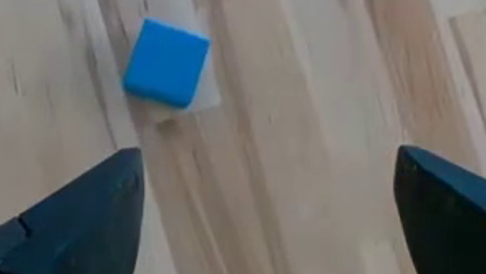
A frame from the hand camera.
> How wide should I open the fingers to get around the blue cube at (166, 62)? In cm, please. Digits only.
3.3
